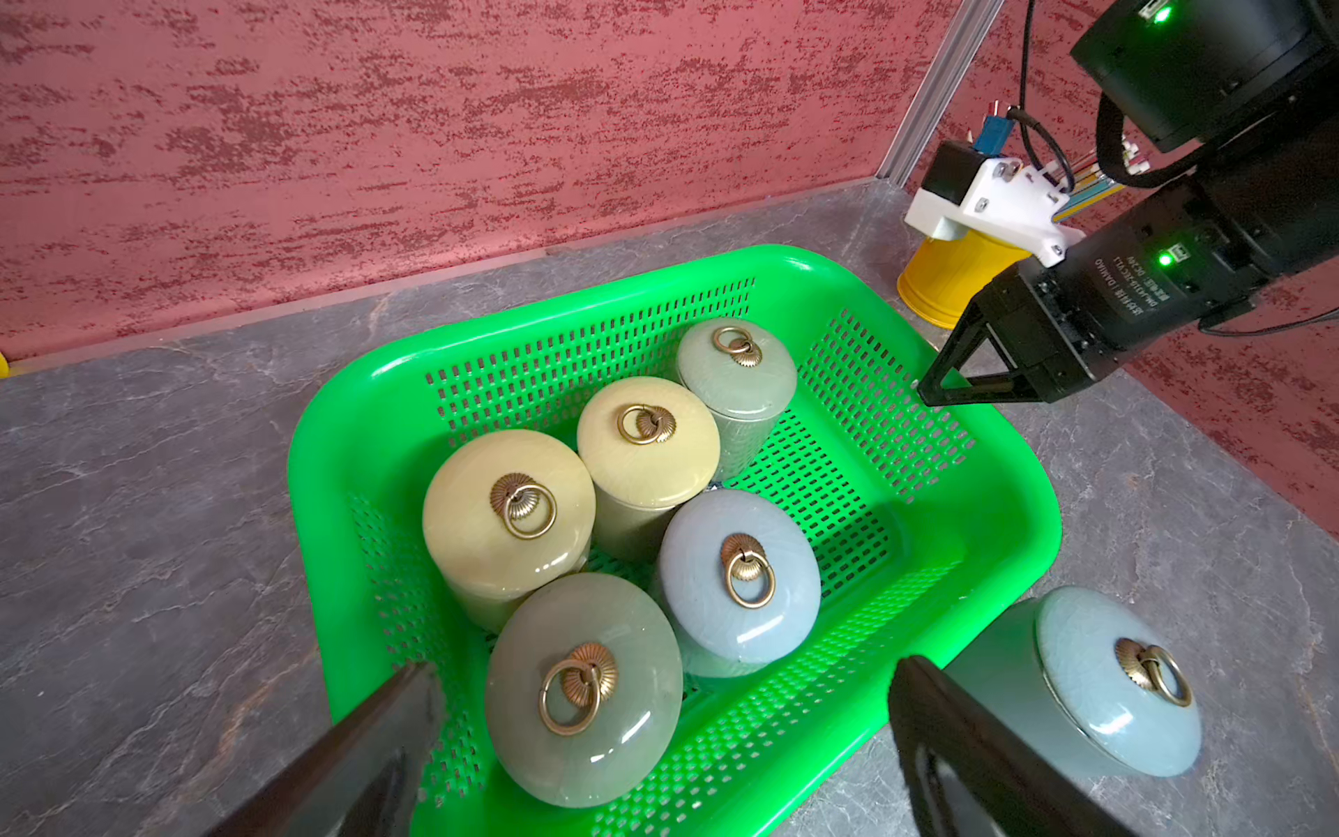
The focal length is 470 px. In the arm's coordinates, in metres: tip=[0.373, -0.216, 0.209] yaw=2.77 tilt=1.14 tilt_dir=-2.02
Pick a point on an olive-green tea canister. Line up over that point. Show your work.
Olive-green tea canister: at (584, 688)
Going straight down, the gripper lands at: (619, 739)
Gap right in the image ≈ -0.014 m
Gap up in the image ≈ 0.015 m
Image right, in the arm's axes = (cos(yaw), sin(yaw)) = (cos(2.77), sin(2.77)) = (-0.932, 0.363)
Image up, in the arm's axes = (-sin(yaw), cos(yaw)) = (-0.363, -0.932)
Move = gap right · image right + gap up · image up = -0.014 · (-0.932, 0.363) + 0.015 · (-0.363, -0.932) = (0.008, -0.019) m
Target = tip + move = (0.373, -0.216) + (0.008, -0.019) = (0.381, -0.235) m
Distance to move = √(0.008² + (-0.019)²) = 0.021 m
Lined up already (within 0.02 m)? 0.021 ≥ 0.02, so no
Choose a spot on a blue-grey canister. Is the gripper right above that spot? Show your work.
Blue-grey canister: at (739, 579)
Going straight down, the gripper lands at: (619, 739)
Gap right in the image ≈ 0.053 m
Gap up in the image ≈ 0.059 m
Image right, in the arm's axes = (cos(yaw), sin(yaw)) = (cos(2.77), sin(2.77)) = (-0.932, 0.363)
Image up, in the arm's axes = (-sin(yaw), cos(yaw)) = (-0.363, -0.932)
Move = gap right · image right + gap up · image up = 0.053 · (-0.932, 0.363) + 0.059 · (-0.363, -0.932) = (-0.071, -0.036) m
Target = tip + move = (0.373, -0.216) + (-0.071, -0.036) = (0.302, -0.252) m
Distance to move = √((-0.071)² + (-0.036)²) = 0.080 m
Lined up (within 0.02 m)? 0.080 ≥ 0.02, so no
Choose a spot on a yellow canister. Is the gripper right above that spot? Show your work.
Yellow canister: at (506, 514)
Going straight down, the gripper lands at: (619, 739)
Gap right in the image ≈ -0.056 m
Gap up in the image ≈ 0.081 m
Image right, in the arm's axes = (cos(yaw), sin(yaw)) = (cos(2.77), sin(2.77)) = (-0.932, 0.363)
Image up, in the arm's axes = (-sin(yaw), cos(yaw)) = (-0.363, -0.932)
Move = gap right · image right + gap up · image up = -0.056 · (-0.932, 0.363) + 0.081 · (-0.363, -0.932) = (0.023, -0.096) m
Target = tip + move = (0.373, -0.216) + (0.023, -0.096) = (0.396, -0.312) m
Distance to move = √(0.023² + (-0.096)²) = 0.099 m
Lined up (within 0.02 m)? 0.099 ≥ 0.02, so no
